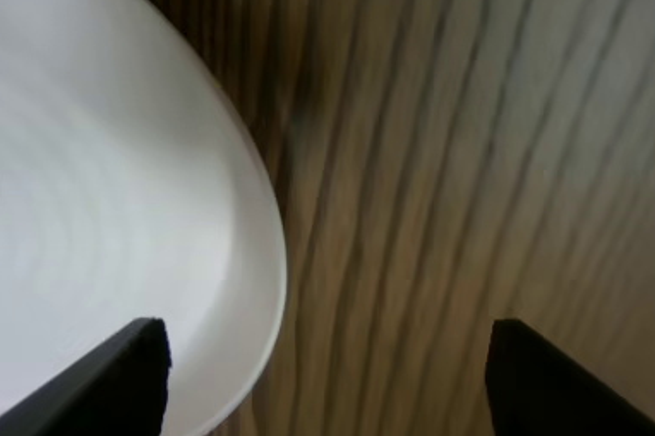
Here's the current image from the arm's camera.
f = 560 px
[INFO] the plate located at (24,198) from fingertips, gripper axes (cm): left: 7.6, up: 0.0, forward: 5.2
